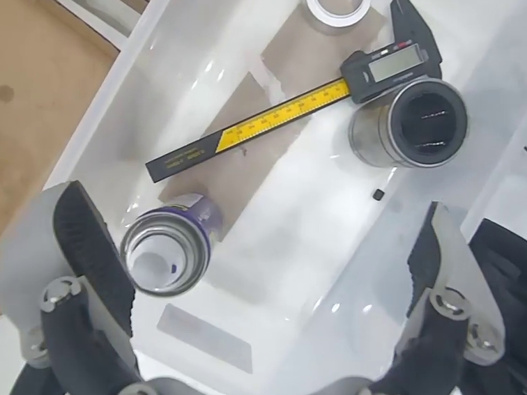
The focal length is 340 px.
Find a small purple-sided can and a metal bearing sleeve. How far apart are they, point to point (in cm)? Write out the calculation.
Small purple-sided can: at (171, 250), depth ≈ 15.2 cm
Metal bearing sleeve: at (410, 125), depth ≈ 19.9 cm
Gap across the image ≈ 14.6 cm
Depth gap = 19.9 - 15.2 = 4.7 cm
Straight-line distance = √(gap across the image² + depth gap²) = √(14.6² + 4.7²) = 15.3 cm
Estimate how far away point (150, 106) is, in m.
0.24
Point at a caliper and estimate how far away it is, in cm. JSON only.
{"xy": [277, 118], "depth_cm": 25.0}
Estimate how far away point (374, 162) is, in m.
0.24
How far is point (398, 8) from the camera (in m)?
0.25
